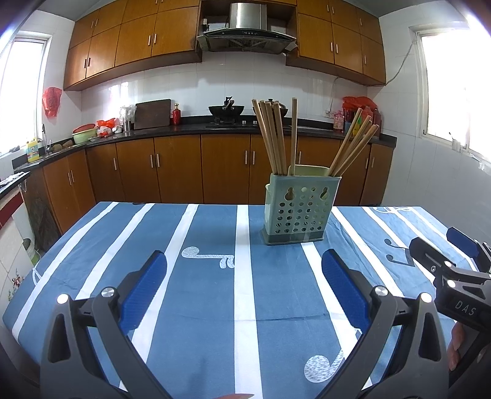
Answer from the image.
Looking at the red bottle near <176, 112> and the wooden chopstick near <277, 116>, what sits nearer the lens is the wooden chopstick.
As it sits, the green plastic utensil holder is 0.141 m tall.
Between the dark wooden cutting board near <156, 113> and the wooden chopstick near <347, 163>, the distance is 1.933 m.
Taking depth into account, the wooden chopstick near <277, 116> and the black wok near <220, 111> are 1.391 m apart.
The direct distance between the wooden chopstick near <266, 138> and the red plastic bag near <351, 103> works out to 2.087 m.
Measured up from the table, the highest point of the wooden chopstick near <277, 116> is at 0.248 m.
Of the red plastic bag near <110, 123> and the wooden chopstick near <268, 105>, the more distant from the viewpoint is the red plastic bag.
